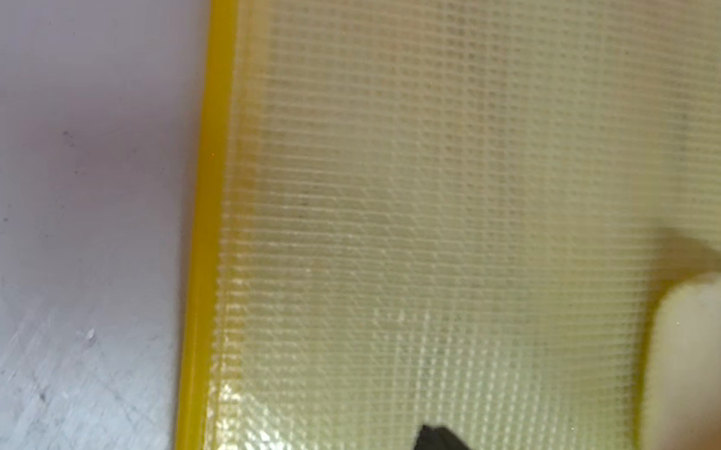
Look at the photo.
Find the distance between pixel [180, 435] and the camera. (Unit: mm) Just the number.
147
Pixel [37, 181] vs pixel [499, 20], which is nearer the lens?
pixel [37, 181]
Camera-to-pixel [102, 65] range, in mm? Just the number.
120
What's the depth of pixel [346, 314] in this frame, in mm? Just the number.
160
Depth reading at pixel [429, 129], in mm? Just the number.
159
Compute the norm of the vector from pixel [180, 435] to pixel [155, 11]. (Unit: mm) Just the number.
97
